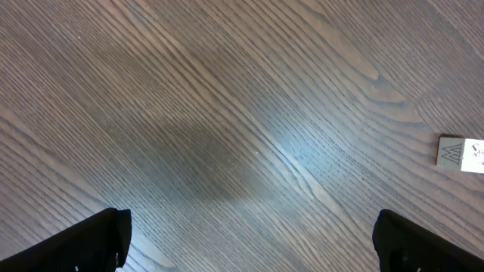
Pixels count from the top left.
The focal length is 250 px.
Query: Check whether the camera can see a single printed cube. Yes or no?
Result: Yes.
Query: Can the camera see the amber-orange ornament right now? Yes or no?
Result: No.
